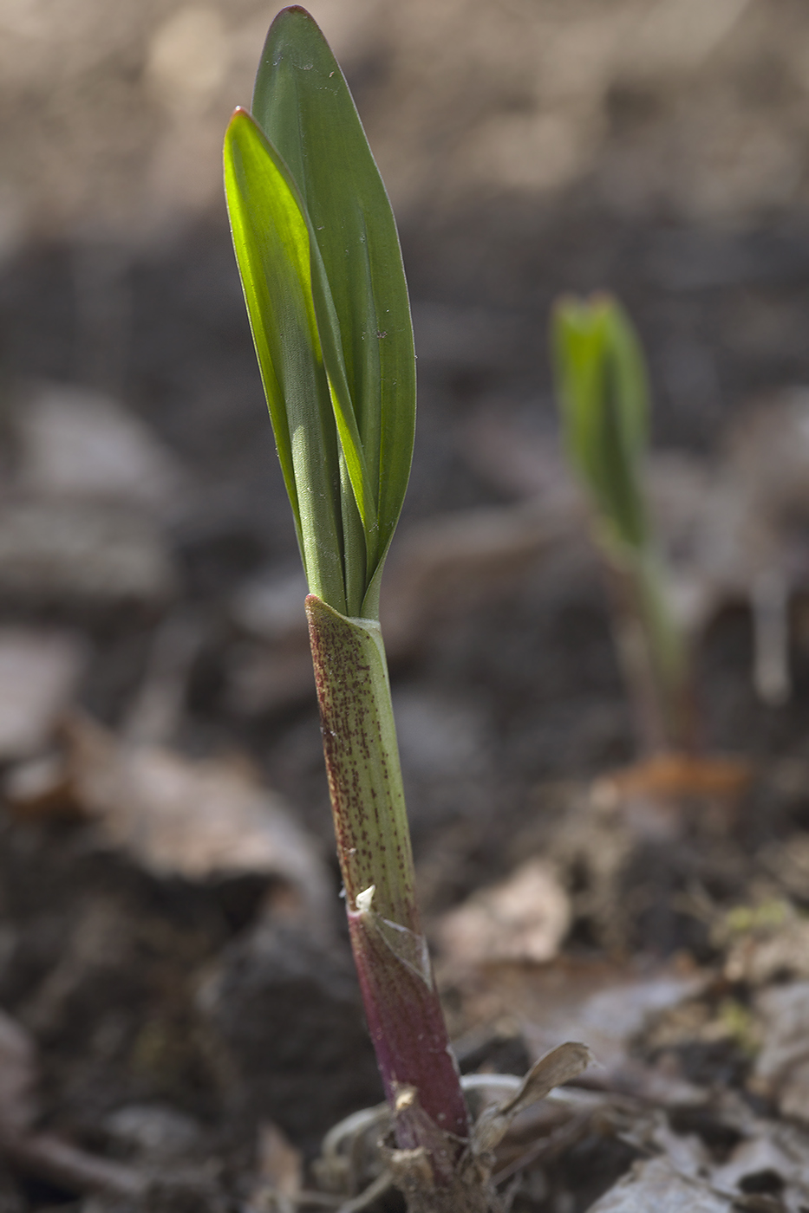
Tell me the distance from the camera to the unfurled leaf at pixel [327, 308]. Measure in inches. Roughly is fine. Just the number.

7

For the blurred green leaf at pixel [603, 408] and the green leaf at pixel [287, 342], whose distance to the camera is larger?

blurred green leaf

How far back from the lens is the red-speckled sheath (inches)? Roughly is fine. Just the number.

7

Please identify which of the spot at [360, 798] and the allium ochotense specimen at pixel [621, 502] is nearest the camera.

spot at [360, 798]

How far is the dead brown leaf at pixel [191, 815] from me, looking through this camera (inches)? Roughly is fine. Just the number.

11

